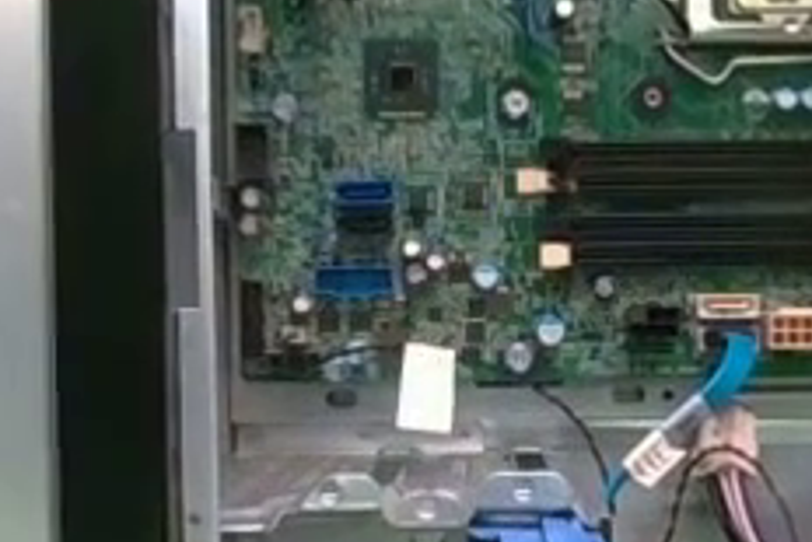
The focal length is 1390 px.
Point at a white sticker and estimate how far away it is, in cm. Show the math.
Location: (425, 368)
Endpoints: (424, 432), (429, 345)
Apparent span = √((429 − 424)² + (432 − 345)²) = 87 px
Physical span ≈ 2.3 cm
Depth = focal length × physical span ÷ apparent span = 1390 × 2.3 ÷ 87 = 36.7 cm
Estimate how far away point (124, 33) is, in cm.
24.1
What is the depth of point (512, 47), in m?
0.398
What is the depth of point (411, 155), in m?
0.398
